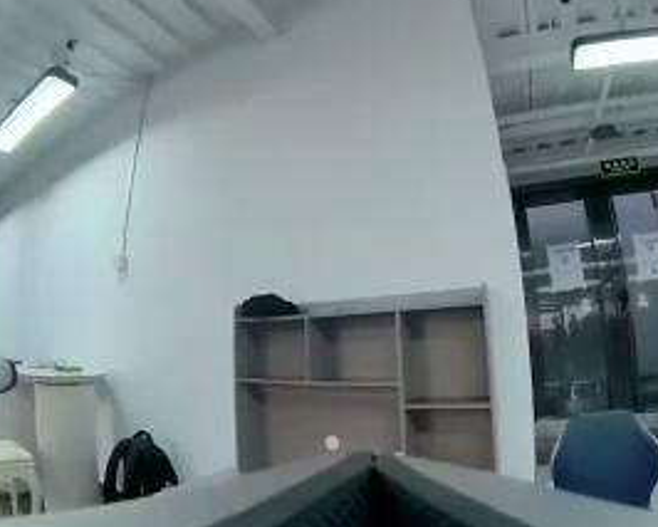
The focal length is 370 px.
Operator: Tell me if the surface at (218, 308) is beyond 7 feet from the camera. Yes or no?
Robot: no
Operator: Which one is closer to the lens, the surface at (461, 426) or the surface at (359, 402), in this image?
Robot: surface at (461, 426)
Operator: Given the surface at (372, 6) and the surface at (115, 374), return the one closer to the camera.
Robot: surface at (372, 6)
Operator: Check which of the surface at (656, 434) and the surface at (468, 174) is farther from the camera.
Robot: surface at (656, 434)
